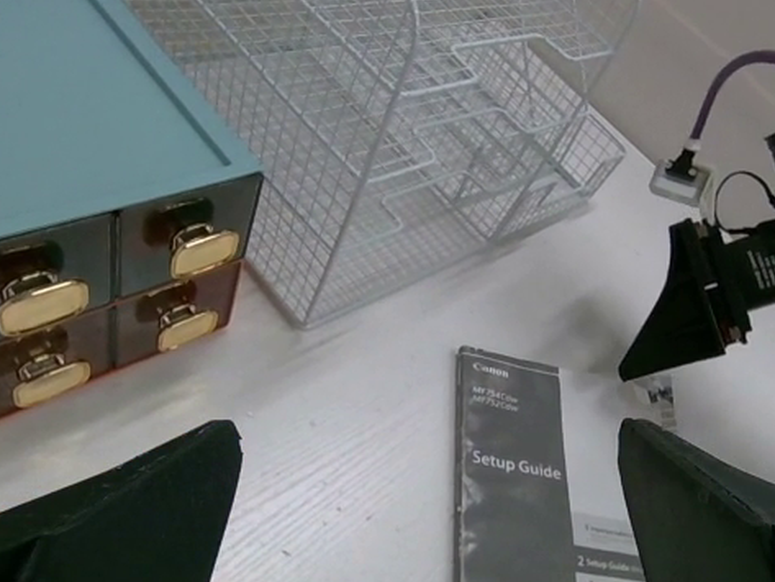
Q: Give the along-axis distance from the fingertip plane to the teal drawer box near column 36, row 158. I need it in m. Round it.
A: ~0.17 meters
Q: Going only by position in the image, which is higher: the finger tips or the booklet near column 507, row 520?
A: the finger tips
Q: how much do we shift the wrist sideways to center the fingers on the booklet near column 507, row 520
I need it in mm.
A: right 46 millimeters
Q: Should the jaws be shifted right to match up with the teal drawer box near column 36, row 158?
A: no
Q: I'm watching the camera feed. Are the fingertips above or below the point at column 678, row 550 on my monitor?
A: above
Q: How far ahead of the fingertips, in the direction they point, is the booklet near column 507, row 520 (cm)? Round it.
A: ~11 centimeters
